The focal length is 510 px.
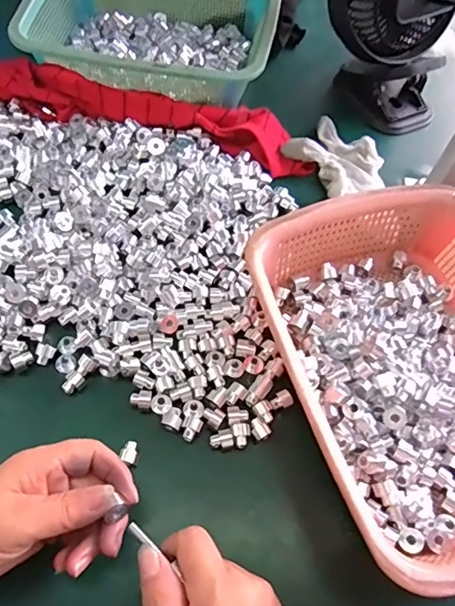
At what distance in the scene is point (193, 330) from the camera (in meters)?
0.437

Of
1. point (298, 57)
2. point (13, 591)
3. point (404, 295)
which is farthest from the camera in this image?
point (298, 57)

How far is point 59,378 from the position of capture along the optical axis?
412 mm

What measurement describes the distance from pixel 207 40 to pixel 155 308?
0.373 meters

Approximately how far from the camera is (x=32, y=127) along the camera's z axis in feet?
1.759

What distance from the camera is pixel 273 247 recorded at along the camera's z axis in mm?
429

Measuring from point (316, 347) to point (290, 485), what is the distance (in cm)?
11.1

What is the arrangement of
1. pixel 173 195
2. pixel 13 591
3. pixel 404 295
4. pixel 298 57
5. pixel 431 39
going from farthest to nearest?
pixel 298 57 > pixel 431 39 > pixel 173 195 > pixel 404 295 > pixel 13 591

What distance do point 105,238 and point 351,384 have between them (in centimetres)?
25.6

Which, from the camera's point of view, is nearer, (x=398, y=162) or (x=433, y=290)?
(x=433, y=290)

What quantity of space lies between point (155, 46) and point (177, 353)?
394 millimetres

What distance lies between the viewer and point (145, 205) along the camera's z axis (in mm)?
498

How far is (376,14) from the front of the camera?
0.532 m

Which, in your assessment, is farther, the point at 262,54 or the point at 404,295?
the point at 262,54

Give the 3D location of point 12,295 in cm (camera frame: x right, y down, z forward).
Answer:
(-18.3, -0.6, 42.2)

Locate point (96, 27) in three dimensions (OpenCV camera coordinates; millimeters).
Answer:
(-161, -336, 630)

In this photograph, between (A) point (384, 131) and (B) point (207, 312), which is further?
(A) point (384, 131)

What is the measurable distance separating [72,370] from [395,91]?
50.3 cm

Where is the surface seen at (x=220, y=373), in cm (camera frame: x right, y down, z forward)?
(-0.7, 6.0, 42.1)

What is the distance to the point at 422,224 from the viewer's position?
47.9 cm

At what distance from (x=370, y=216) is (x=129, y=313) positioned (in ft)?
0.747

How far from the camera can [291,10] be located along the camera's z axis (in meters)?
0.646

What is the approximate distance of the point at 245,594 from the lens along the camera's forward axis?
28.2cm
